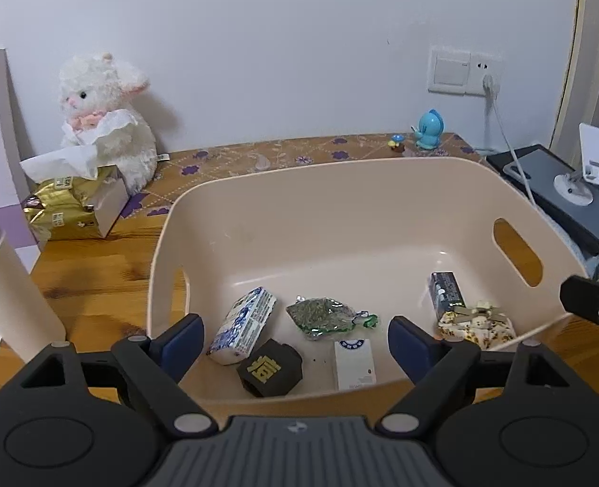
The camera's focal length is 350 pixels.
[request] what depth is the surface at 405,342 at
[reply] 12.2 cm
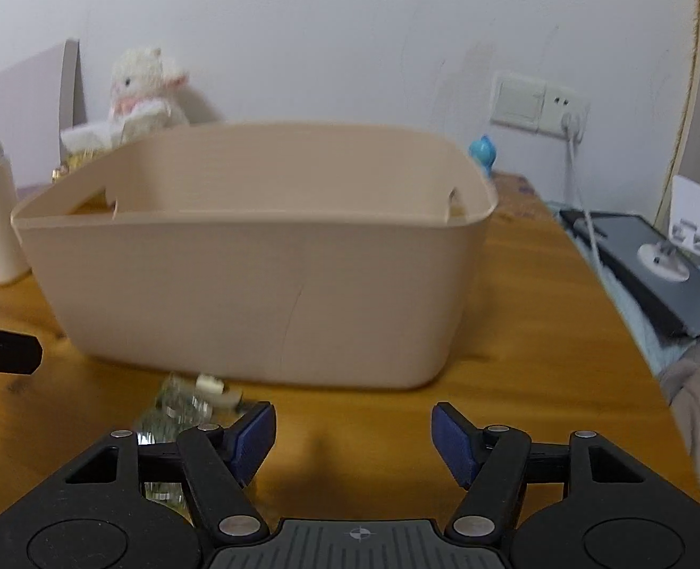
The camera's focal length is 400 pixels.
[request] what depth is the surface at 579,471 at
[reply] 6.5 cm
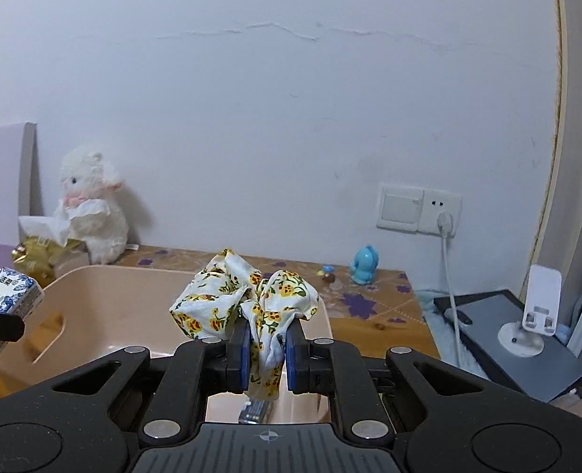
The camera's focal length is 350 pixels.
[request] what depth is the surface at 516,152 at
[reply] 60.4 cm
